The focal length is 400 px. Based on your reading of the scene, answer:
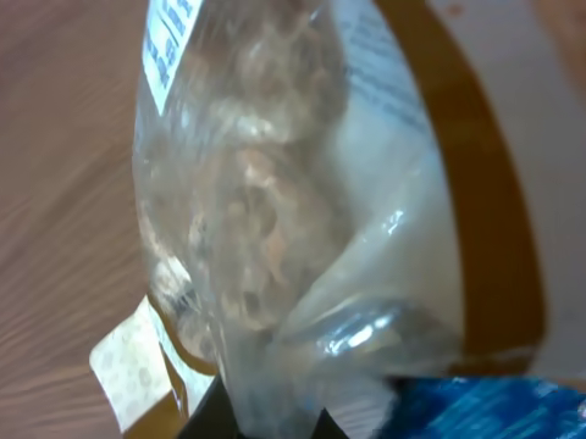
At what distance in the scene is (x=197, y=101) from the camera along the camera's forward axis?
0.208 meters

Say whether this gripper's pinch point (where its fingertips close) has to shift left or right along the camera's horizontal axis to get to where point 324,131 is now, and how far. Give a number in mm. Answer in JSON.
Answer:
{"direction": "right", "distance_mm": 23}

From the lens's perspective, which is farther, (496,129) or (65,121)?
(65,121)

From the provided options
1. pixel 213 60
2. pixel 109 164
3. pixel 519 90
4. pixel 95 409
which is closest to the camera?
pixel 519 90

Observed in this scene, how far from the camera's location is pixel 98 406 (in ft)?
0.993

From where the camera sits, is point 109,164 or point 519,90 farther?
point 109,164

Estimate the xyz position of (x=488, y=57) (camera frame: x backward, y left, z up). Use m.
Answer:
(-0.177, -0.084, 0.070)

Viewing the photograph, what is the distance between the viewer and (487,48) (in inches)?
6.95

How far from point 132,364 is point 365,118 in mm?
232

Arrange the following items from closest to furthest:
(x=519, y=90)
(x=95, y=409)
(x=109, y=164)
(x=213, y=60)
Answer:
1. (x=519, y=90)
2. (x=213, y=60)
3. (x=109, y=164)
4. (x=95, y=409)

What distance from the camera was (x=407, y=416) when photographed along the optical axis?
19.2 centimetres

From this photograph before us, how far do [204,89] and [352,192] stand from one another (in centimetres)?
9.5

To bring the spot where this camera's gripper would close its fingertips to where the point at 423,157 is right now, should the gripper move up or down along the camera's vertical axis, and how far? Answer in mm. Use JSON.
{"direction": "up", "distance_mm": 63}

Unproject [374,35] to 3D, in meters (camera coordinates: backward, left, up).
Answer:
(-0.185, -0.037, 0.085)

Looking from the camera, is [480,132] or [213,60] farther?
[213,60]

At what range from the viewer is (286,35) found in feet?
0.643

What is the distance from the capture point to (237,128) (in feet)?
0.647

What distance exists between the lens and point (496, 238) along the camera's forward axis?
18.4cm

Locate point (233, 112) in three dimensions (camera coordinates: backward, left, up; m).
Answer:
(-0.200, 0.030, 0.054)

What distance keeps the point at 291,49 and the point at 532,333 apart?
6.84 inches

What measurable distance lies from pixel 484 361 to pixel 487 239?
57 mm

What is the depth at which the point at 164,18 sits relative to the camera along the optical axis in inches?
8.29

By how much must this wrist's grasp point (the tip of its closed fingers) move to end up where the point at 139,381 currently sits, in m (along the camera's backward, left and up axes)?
(-0.184, 0.104, -0.083)

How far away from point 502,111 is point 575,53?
1.29 inches

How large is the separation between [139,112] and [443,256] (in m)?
0.186

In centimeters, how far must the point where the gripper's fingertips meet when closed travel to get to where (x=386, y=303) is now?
10.4

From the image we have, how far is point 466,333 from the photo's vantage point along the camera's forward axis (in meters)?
0.190
